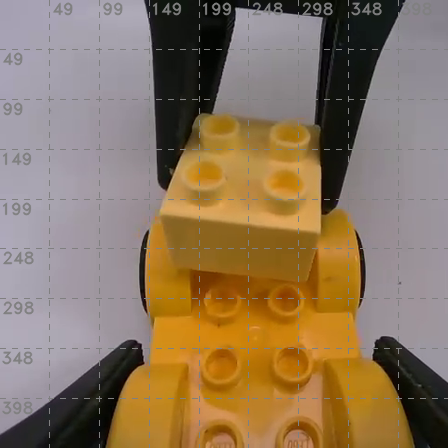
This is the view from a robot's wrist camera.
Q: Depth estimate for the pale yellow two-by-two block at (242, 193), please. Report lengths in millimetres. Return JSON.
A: {"answer_mm": 78}
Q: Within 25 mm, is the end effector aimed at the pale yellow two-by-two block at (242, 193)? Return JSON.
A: {"answer": false}
